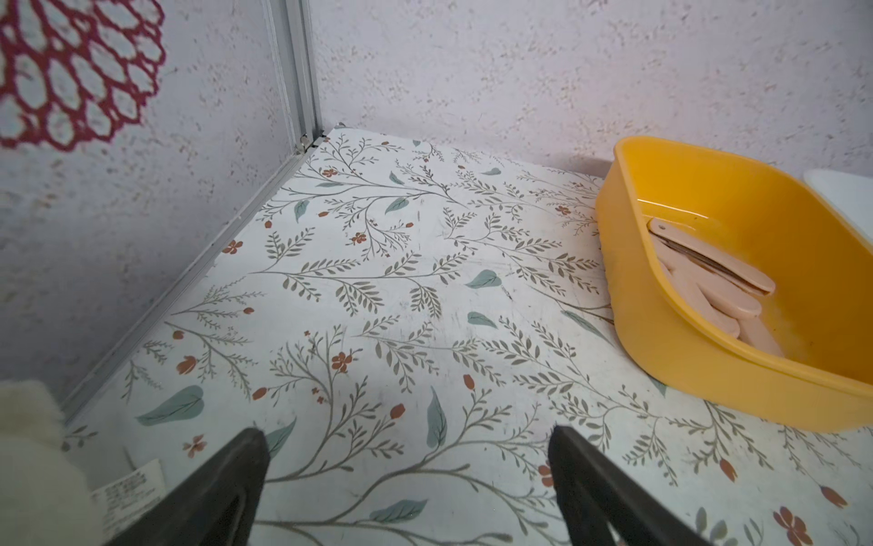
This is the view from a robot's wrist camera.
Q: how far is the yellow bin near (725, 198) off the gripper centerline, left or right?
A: Right: 31.5 cm
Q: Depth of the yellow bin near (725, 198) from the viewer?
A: 30.9 cm
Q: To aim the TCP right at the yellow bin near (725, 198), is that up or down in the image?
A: Up
